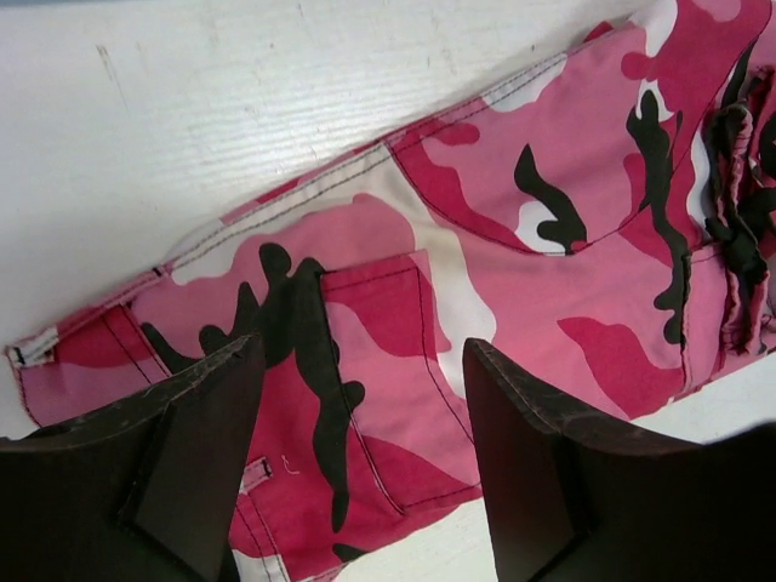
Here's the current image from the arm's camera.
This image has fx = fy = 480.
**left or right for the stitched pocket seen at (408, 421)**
right

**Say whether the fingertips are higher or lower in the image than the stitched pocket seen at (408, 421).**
higher

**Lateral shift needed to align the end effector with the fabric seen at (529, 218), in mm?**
84 millimetres to the right

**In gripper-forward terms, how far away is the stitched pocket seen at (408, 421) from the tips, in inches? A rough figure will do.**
roughly 1 inch

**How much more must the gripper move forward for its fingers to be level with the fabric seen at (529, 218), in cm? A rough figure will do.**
roughly 11 centimetres

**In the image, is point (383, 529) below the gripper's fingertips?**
yes

